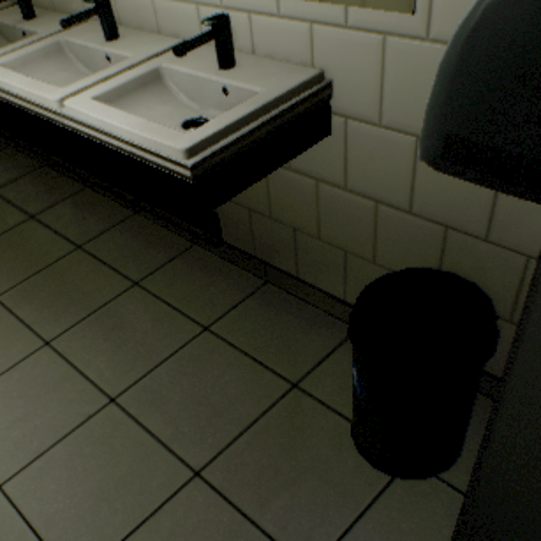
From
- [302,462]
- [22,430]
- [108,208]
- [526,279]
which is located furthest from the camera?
[108,208]

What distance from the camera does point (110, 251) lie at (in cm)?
290

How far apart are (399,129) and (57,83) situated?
1351mm

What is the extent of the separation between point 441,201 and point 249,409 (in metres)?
0.95

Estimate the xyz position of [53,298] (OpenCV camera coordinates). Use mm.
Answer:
(-1041, 144, 2640)

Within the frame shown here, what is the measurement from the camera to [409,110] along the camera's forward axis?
1.66 metres

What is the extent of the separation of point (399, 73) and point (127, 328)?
148 centimetres

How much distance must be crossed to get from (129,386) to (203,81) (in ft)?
3.73

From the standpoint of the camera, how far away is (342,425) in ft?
6.34

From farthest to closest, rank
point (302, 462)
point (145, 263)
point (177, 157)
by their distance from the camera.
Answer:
point (145, 263) > point (302, 462) > point (177, 157)

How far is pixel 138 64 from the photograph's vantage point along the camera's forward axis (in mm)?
2023

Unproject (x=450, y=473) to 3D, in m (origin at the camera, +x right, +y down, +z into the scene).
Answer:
(0.57, 0.65, 1.76)

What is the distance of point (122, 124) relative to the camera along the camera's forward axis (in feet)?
5.38

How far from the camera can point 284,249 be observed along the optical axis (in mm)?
2396

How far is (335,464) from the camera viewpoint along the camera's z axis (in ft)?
5.95

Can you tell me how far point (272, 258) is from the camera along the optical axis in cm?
249

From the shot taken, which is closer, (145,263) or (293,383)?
(293,383)

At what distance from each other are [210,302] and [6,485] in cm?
112

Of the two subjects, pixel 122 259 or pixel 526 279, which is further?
pixel 122 259

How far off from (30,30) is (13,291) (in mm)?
1154

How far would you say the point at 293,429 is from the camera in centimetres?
194

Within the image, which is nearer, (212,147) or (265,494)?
(212,147)

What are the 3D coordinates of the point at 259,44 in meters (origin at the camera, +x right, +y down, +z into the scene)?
(-0.04, -0.70, 1.93)
